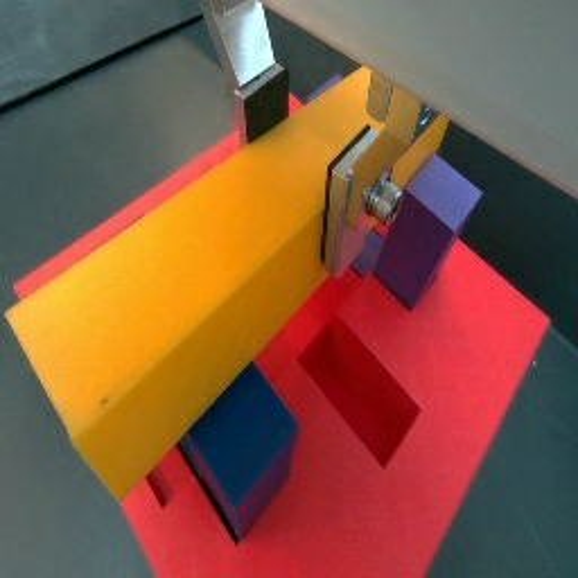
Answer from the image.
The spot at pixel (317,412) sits 18.1 centimeters from the camera.
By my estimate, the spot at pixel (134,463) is 9.7 centimeters from the camera.
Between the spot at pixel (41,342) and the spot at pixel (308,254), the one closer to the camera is the spot at pixel (41,342).
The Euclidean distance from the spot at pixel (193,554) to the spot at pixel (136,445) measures 7.7 centimeters.
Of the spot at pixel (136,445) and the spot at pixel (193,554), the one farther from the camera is the spot at pixel (193,554).
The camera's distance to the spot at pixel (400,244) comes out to 19.5 centimeters.
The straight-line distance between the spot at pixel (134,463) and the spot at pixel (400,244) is 15.5 centimeters.
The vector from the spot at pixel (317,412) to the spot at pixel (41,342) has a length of 12.8 centimeters.
